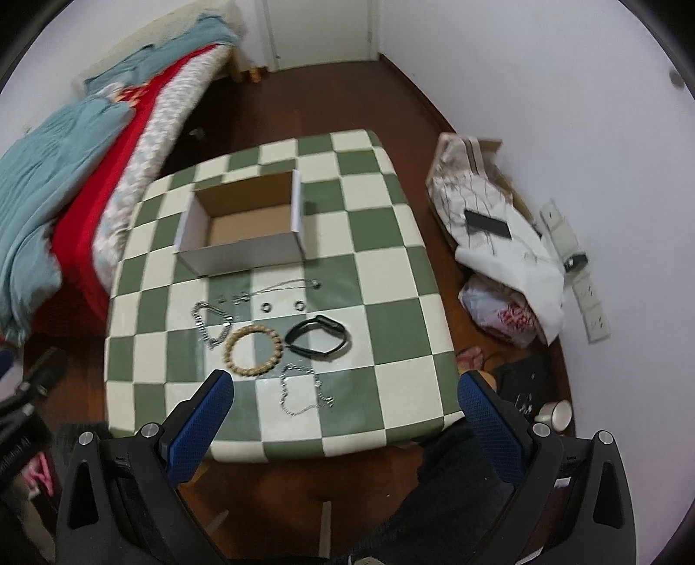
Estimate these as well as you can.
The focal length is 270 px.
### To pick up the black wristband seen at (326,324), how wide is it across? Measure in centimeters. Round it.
I'd say 7 centimeters.

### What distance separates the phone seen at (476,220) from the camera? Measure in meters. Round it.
That's 0.68 meters.

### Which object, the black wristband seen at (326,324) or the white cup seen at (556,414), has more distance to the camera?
The white cup is the more distant one.

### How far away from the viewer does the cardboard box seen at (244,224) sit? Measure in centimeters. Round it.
42 centimeters, roughly.

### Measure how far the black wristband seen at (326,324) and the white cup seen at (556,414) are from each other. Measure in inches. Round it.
Straight line: 29 inches.

